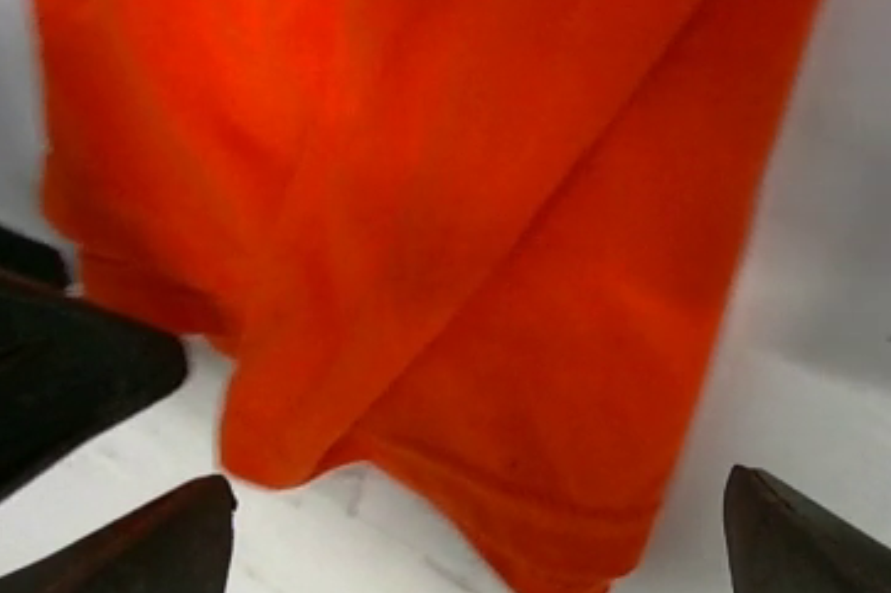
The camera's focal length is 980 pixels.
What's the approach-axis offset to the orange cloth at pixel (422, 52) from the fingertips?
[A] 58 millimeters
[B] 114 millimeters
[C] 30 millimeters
[A] 58 millimeters
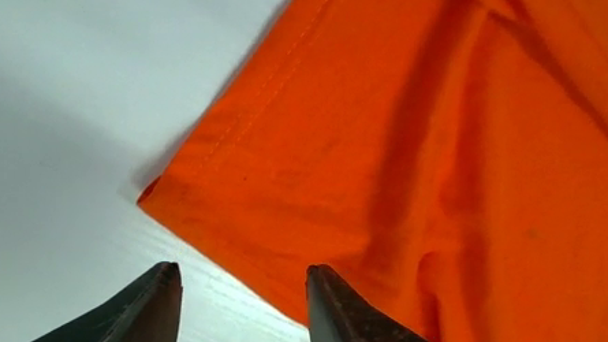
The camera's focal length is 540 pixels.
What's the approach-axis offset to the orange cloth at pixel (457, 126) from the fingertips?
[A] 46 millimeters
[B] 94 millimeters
[B] 94 millimeters
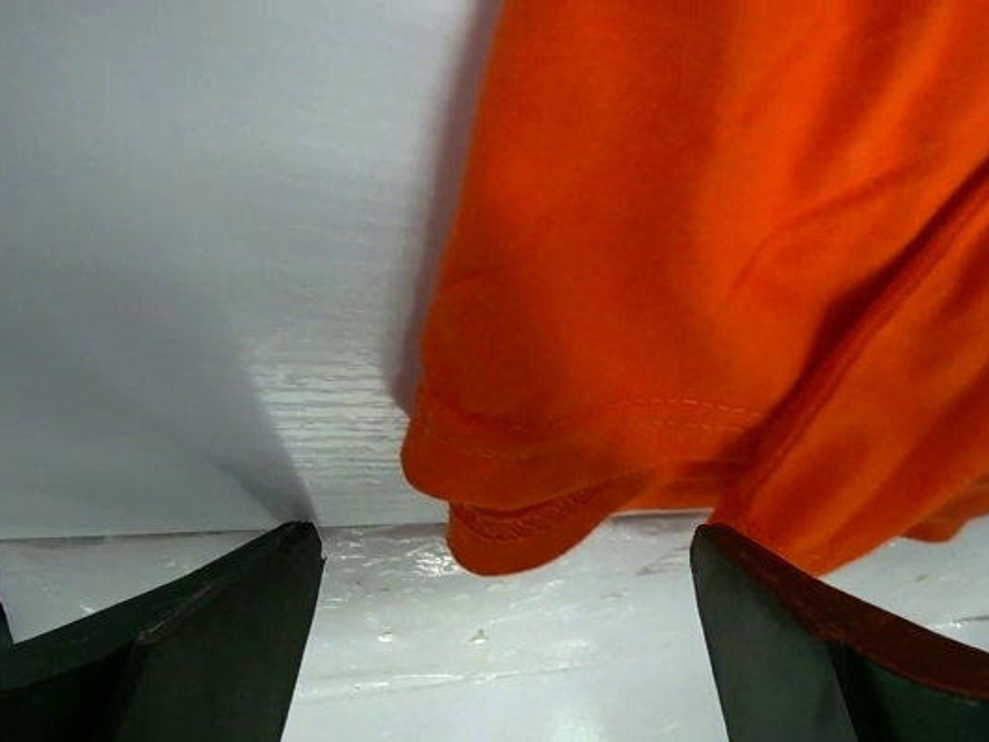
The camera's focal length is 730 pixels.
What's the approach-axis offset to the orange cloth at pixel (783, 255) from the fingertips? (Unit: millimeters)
20 millimeters
